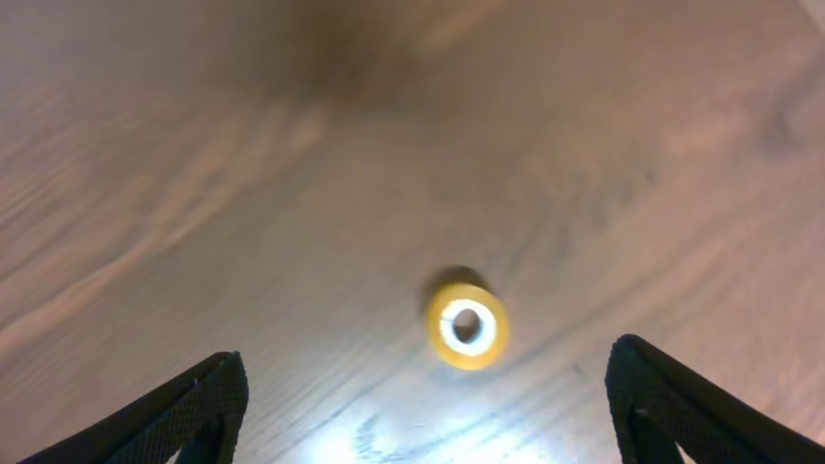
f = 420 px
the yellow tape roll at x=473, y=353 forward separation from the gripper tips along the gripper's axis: 5.9 in
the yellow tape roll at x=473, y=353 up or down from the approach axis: down
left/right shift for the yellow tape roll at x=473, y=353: right: 1.7 in
